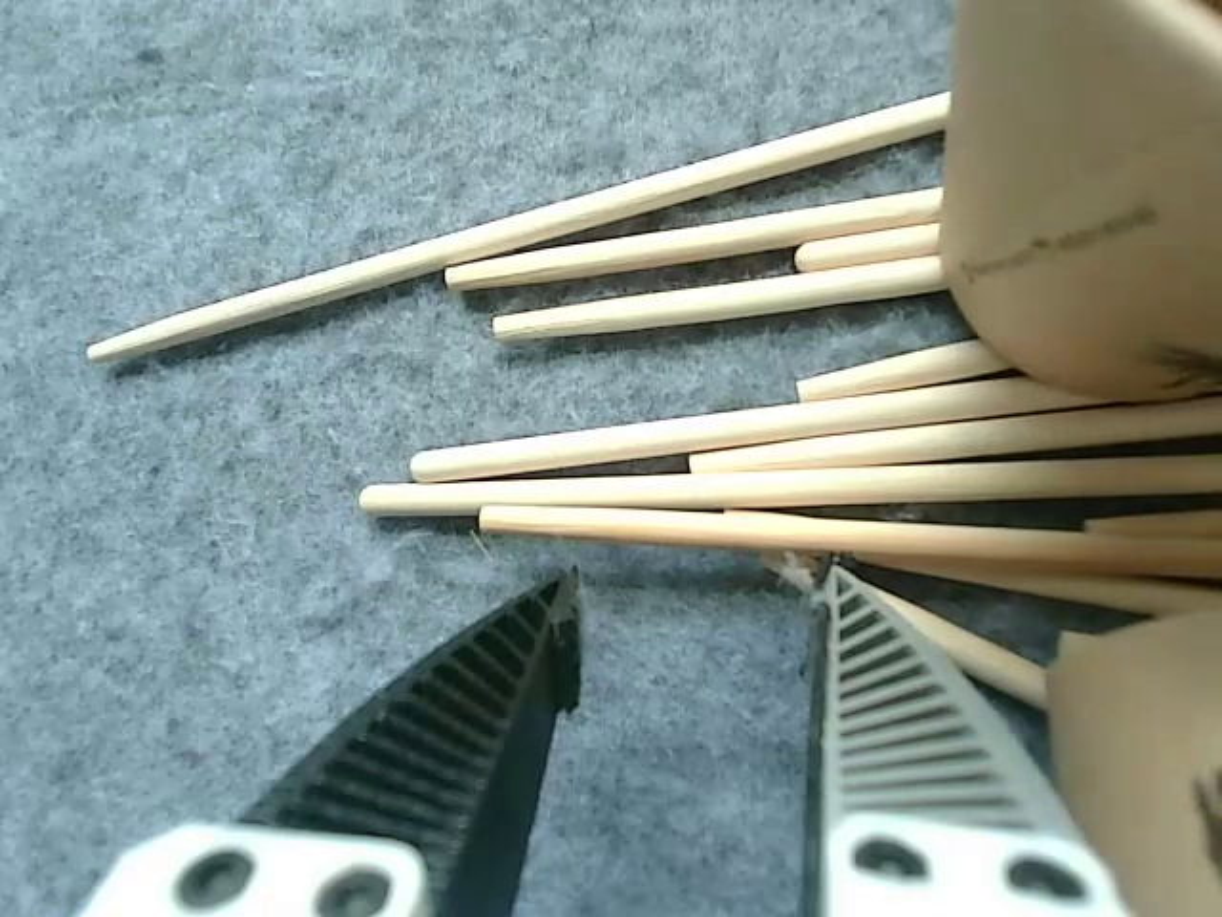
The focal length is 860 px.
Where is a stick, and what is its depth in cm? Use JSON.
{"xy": [999, 396], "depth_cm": 13.0}
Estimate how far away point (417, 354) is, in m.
0.157
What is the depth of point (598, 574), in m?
0.144
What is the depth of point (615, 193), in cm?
14.8
